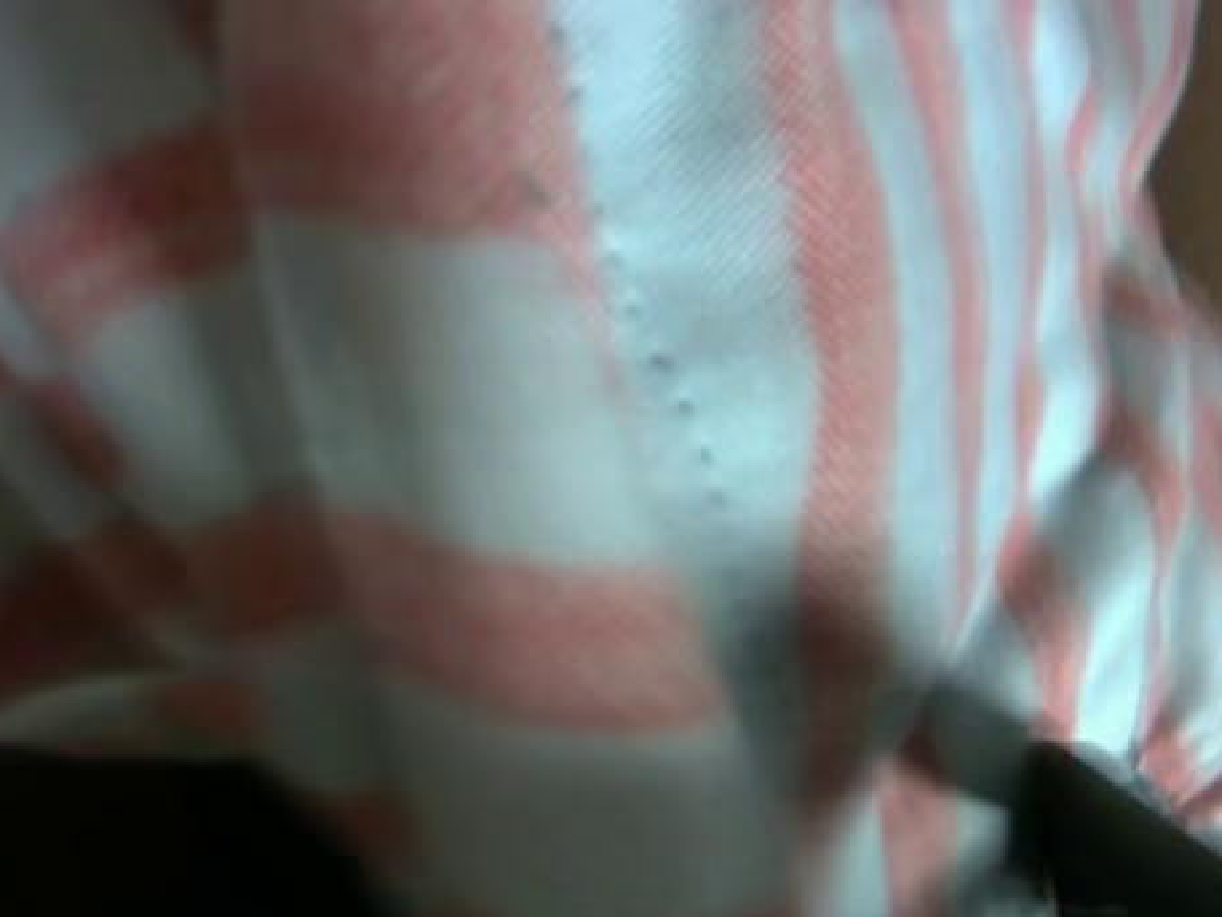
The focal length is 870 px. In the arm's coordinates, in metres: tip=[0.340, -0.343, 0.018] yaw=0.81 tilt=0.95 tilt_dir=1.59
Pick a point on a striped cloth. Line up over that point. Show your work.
Striped cloth: at (536, 386)
Going straight down, the gripper lands at: (698, 789)
Error right in the image ~ -0.034 m
Error up in the image ~ 0.035 m
Image right, in the arm's axes = (cos(yaw), sin(yaw)) = (cos(0.81), sin(0.81)) = (0.689, 0.724)
Image up, in the arm's axes = (-sin(yaw), cos(yaw)) = (-0.724, 0.689)
Move = error right * image right + error up * image up = -0.034 * (0.689, 0.724) + 0.035 * (-0.724, 0.689) = (-0.049, -0.001) m
Goal = tip + move = (0.340, -0.343) + (-0.049, -0.001) = (0.291, -0.344) m
Length of the move = sqrt((-0.049)**2 + (-0.001)**2) = 0.049 m
Lined up before the move (within 0.02 m)? 0.049 >= 0.02, so no
